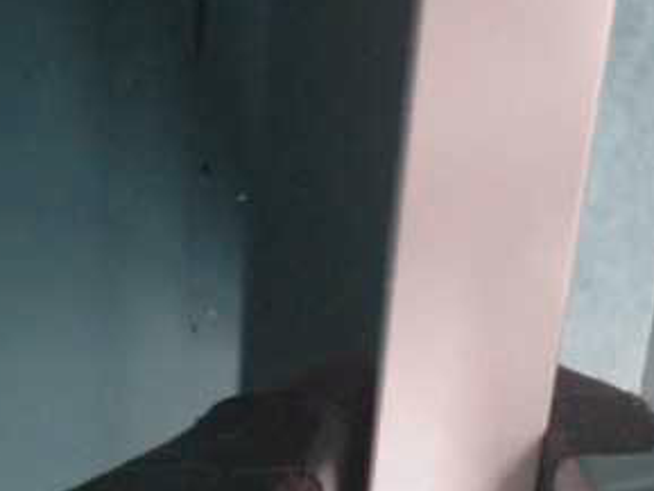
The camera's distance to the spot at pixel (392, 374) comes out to 12.1 cm.
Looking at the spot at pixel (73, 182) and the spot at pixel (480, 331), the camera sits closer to the spot at pixel (480, 331).
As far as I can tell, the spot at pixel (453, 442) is 12.3 cm from the camera.
